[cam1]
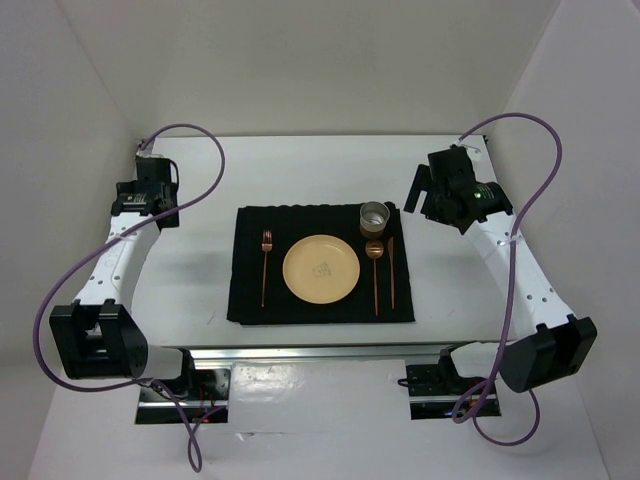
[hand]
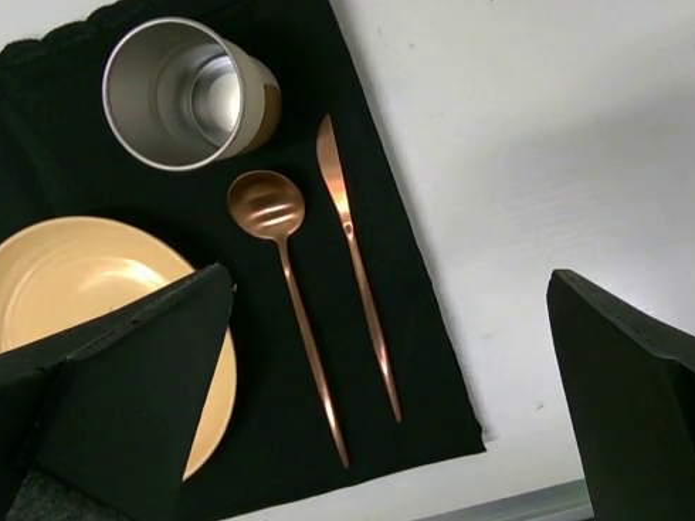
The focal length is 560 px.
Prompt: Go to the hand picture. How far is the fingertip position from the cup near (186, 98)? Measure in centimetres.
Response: The fingertips are 26.3cm from the cup near (186, 98).

